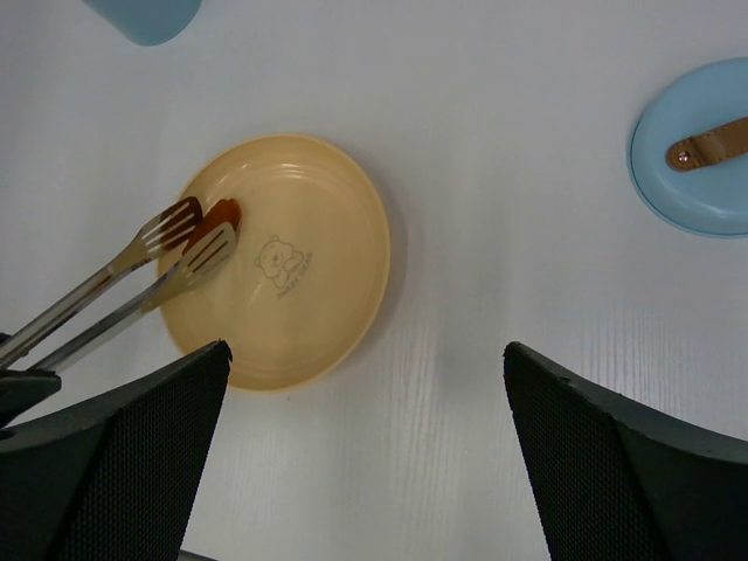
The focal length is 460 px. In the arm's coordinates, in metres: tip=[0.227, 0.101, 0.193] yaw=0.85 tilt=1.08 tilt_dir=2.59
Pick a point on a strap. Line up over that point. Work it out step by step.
Strap: at (722, 143)
Where the gripper would land: (444, 358)
Offset right in the image ≈ 0.166 m
Offset up in the image ≈ 0.116 m
Image right, in the arm's axes = (cos(yaw), sin(yaw)) = (cos(0.85), sin(0.85)) = (0.660, 0.751)
Image up, in the arm's axes = (-sin(yaw), cos(yaw)) = (-0.751, 0.660)
Move = offset right × image right + offset up × image up = 0.166 × (0.660, 0.751) + 0.116 × (-0.751, 0.660) = (0.022, 0.201) m
New position = tip + move = (0.227, 0.101) + (0.022, 0.201) = (0.249, 0.302) m
Length of the move = √(0.022² + 0.201²) = 0.202 m
Lined up before the move (within 0.02 m)? 0.202 ≥ 0.02, so no
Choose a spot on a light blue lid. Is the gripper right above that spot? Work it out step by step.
Light blue lid: at (705, 201)
Where the gripper would land: (444, 358)
Offset right in the image ≈ 0.159 m
Offset up in the image ≈ 0.088 m
Image right, in the arm's axes = (cos(yaw), sin(yaw)) = (cos(0.85), sin(0.85)) = (0.660, 0.751)
Image up, in the arm's axes = (-sin(yaw), cos(yaw)) = (-0.751, 0.660)
Move = offset right × image right + offset up × image up = 0.159 × (0.660, 0.751) + 0.088 × (-0.751, 0.660) = (0.039, 0.177) m
New position = tip + move = (0.227, 0.101) + (0.039, 0.177) = (0.266, 0.278) m
Length of the move = √(0.039² + 0.177²) = 0.181 m
Lined up (within 0.02 m)? 0.181 ≥ 0.02, so no
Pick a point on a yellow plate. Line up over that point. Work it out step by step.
Yellow plate: at (295, 300)
Where the gripper would land: (444, 358)
Offset right in the image ≈ -0.114 m
Offset up in the image ≈ 0.044 m
Image right, in the arm's axes = (cos(yaw), sin(yaw)) = (cos(0.85), sin(0.85)) = (0.660, 0.751)
Image up, in the arm's axes = (-sin(yaw), cos(yaw)) = (-0.751, 0.660)
Move = offset right × image right + offset up × image up = -0.114 × (0.660, 0.751) + 0.044 × (-0.751, 0.660) = (-0.108, -0.057) m
New position = tip + move = (0.227, 0.101) + (-0.108, -0.057) = (0.119, 0.044) m
Length of the move = √((-0.108)² + (-0.057)²) = 0.122 m
Lined up before the move (within 0.02 m)? 0.122 ≥ 0.02, so no
